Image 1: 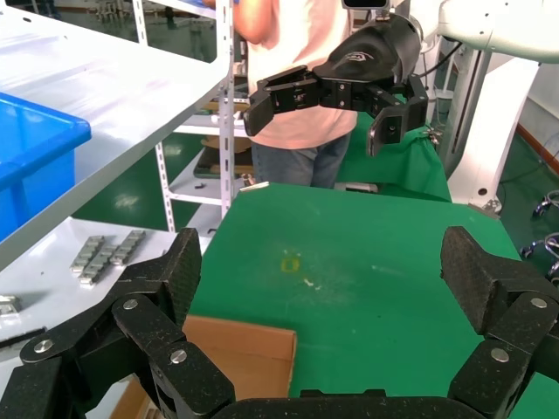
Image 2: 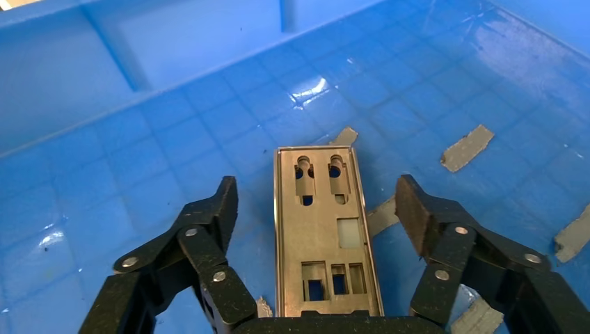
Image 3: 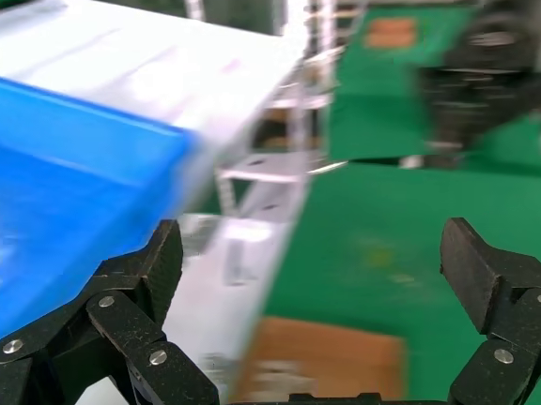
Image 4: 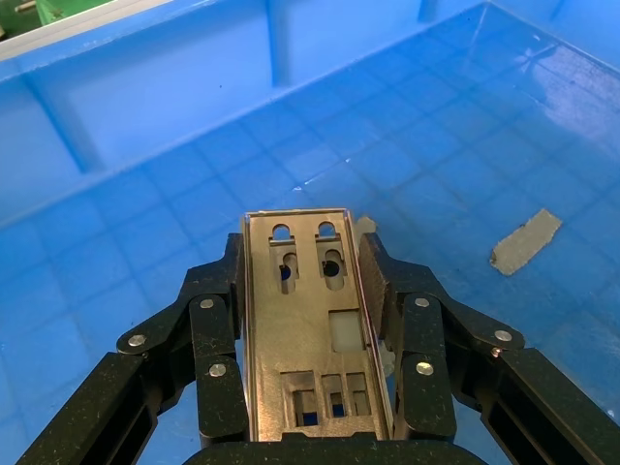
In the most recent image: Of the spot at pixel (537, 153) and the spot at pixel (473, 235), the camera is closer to the spot at pixel (473, 235).
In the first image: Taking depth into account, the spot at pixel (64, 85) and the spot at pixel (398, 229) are 64.9 cm apart.
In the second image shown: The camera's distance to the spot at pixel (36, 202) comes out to 20.0 cm.
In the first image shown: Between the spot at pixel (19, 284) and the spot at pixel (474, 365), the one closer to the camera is the spot at pixel (474, 365).
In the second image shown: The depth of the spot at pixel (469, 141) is 22.5 cm.
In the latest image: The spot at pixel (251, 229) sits 17.0 cm from the camera.
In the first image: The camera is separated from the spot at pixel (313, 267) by 69.0 cm.
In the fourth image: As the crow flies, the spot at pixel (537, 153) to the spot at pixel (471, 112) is 4.9 cm.
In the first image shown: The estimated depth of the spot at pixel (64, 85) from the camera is 56.0 cm.
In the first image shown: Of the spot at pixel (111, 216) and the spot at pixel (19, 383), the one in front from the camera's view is the spot at pixel (19, 383).
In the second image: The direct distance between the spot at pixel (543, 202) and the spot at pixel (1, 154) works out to 38.0 cm.
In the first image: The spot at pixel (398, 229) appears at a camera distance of 79.4 cm.
